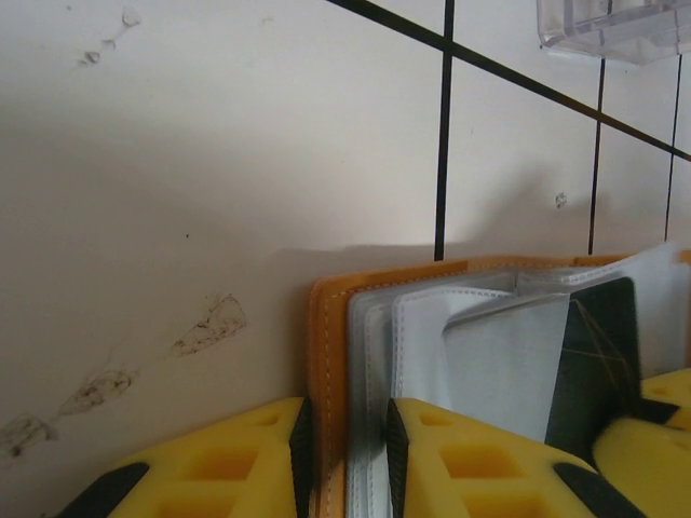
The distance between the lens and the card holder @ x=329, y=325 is 4in.
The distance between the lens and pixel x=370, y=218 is 4in.
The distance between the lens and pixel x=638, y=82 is 8in.
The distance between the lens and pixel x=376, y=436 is 4in.
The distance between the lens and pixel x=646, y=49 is 7in.
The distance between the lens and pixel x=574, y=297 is 5in.
